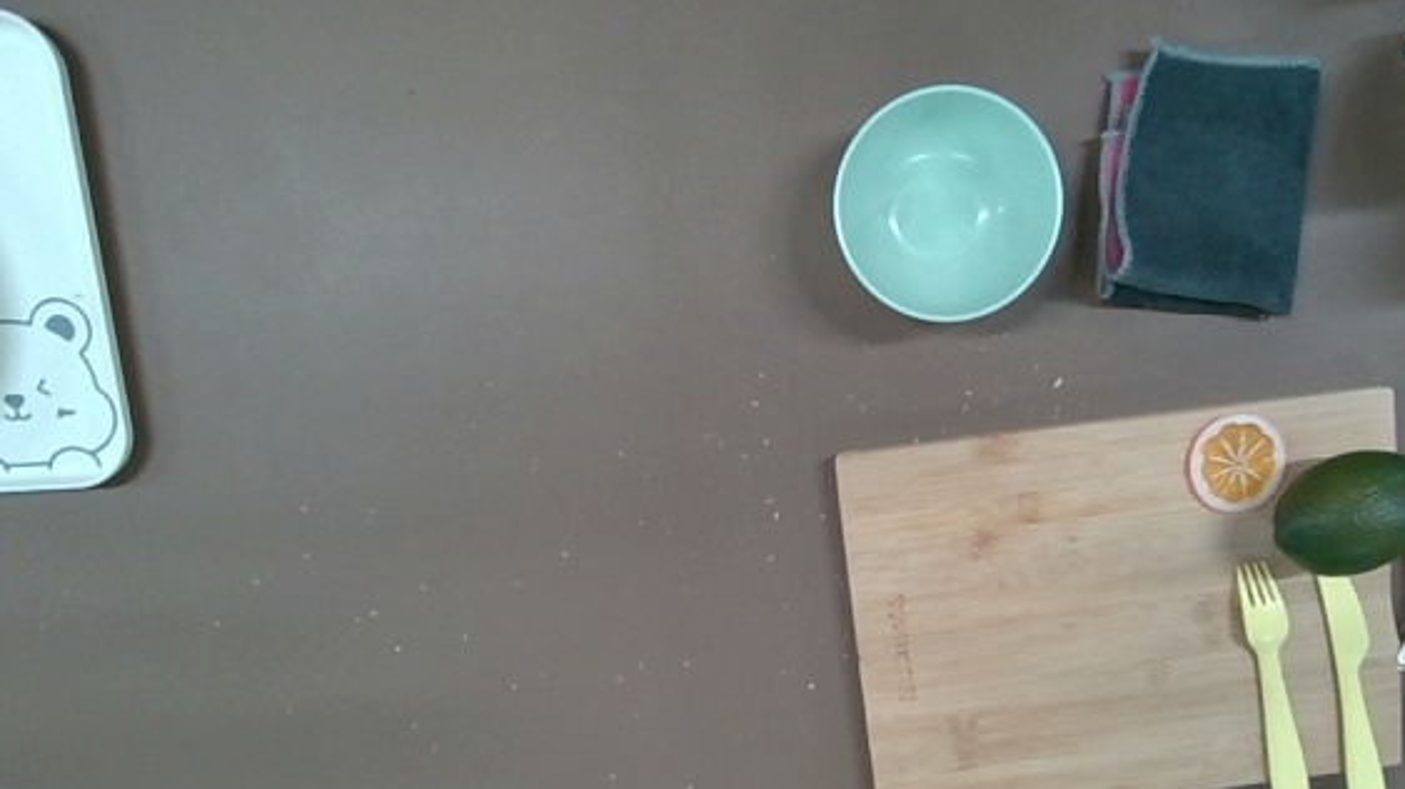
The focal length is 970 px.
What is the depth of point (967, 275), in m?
0.540
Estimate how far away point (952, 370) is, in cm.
57.1
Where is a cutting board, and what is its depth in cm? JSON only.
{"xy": [1056, 657], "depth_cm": 58.5}
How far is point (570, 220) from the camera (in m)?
0.559
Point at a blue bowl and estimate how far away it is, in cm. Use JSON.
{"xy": [952, 188], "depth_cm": 53.8}
